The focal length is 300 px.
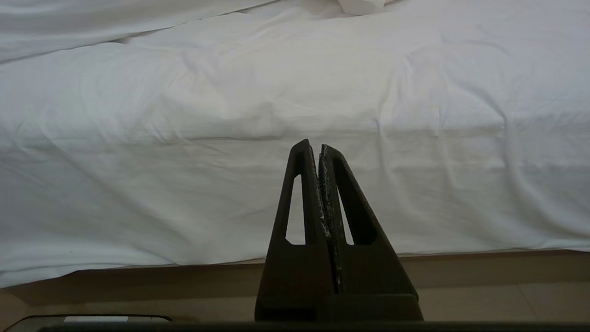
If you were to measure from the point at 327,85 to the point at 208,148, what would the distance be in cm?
15.9

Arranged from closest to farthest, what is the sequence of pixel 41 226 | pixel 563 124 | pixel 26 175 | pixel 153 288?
pixel 563 124 < pixel 26 175 < pixel 41 226 < pixel 153 288

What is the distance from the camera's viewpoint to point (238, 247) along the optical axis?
43.4 centimetres

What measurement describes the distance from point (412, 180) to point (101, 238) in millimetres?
461

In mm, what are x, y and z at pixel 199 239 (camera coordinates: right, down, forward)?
(-137, 102, 419)

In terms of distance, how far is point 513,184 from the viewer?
38.0 cm

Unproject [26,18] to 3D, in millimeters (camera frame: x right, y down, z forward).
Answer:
(-331, -182, 364)

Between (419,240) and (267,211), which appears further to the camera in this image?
(419,240)

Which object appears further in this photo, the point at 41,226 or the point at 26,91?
the point at 41,226

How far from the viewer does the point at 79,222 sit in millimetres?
426

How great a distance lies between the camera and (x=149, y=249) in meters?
0.446

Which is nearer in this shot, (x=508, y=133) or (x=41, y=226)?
(x=508, y=133)

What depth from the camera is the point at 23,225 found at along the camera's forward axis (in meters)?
0.435

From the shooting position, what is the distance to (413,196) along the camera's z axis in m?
0.386

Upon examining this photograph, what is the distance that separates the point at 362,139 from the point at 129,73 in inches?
11.82

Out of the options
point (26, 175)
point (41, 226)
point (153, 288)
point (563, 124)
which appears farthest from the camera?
point (153, 288)

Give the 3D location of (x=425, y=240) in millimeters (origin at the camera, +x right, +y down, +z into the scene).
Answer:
(190, 109, 436)

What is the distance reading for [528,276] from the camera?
0.729 meters

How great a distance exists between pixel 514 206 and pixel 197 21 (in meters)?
0.569

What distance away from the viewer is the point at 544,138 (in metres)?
0.347

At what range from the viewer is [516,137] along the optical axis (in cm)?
34.9

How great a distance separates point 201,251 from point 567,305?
0.852 metres

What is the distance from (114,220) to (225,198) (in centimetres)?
17.3
